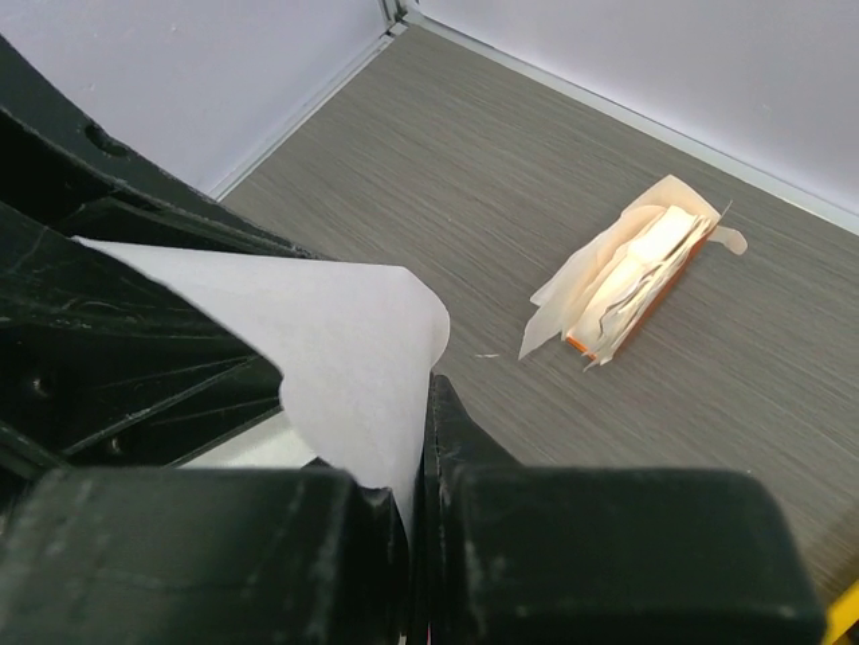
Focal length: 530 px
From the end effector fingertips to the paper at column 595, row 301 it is 358 mm.
